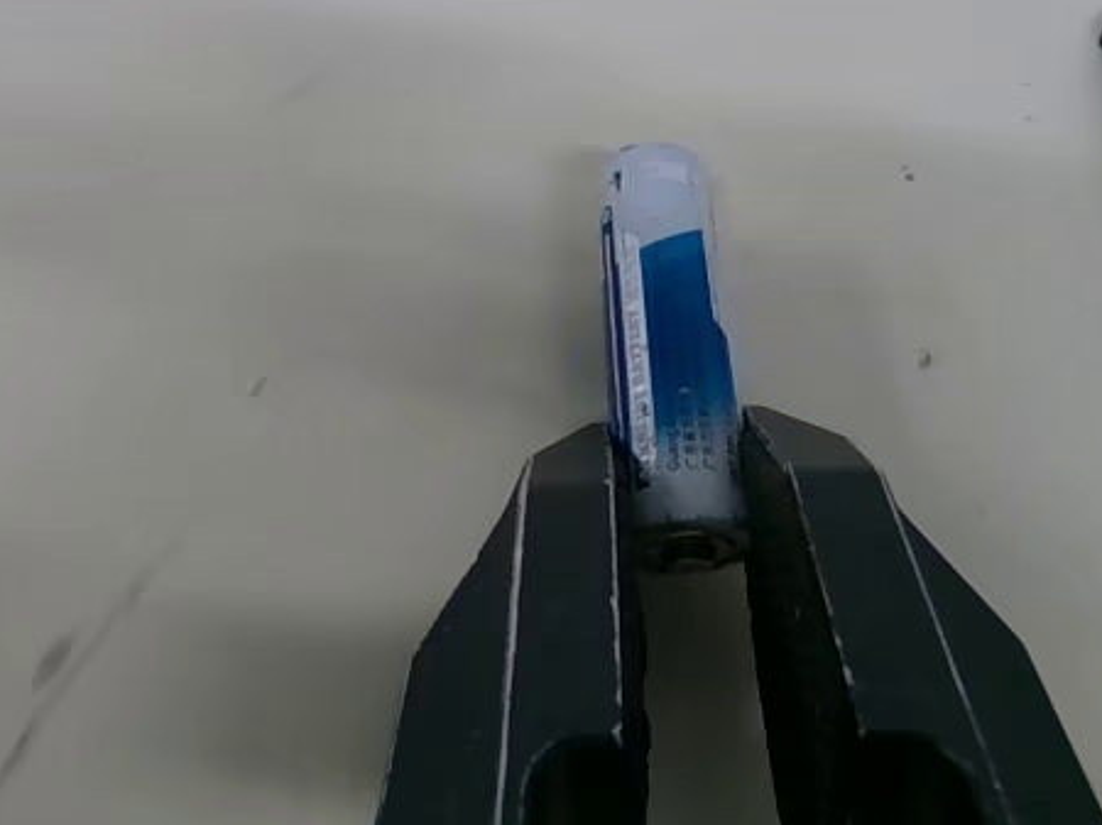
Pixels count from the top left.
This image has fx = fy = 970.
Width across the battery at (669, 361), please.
12 millimeters

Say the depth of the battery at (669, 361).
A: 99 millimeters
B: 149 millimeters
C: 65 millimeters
A

